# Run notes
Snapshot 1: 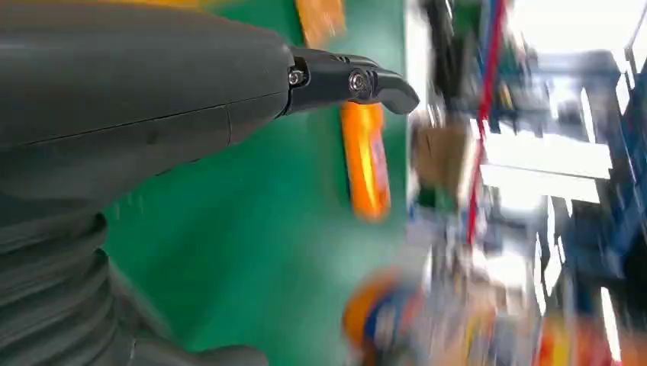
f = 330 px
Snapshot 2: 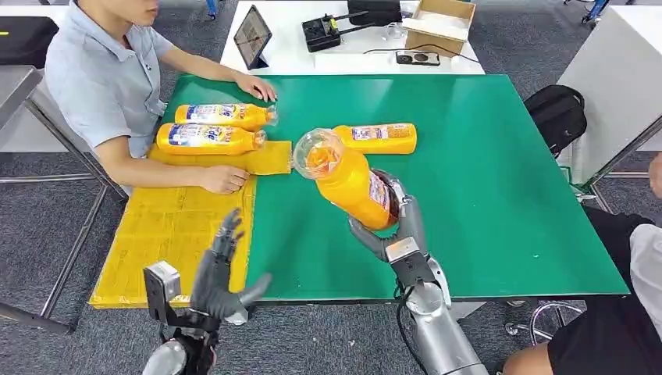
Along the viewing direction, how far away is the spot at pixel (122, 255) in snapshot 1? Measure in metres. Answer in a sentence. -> The camera is separated from the spot at pixel (122, 255) in snapshot 1 by 0.247 metres.
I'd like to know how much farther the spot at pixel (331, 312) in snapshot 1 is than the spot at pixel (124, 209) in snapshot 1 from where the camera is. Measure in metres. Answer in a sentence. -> The spot at pixel (331, 312) in snapshot 1 is farther from the camera than the spot at pixel (124, 209) in snapshot 1 by 0.385 metres.
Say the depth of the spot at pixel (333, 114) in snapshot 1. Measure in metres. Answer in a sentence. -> The spot at pixel (333, 114) in snapshot 1 is at a depth of 0.510 metres.
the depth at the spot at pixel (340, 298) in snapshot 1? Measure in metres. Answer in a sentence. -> The estimated depth of the spot at pixel (340, 298) in snapshot 1 from the camera is 0.660 metres.
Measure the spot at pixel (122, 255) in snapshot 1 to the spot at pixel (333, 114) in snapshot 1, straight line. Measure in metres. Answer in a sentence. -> Between the spot at pixel (122, 255) in snapshot 1 and the spot at pixel (333, 114) in snapshot 1, the distance is 0.351 metres.
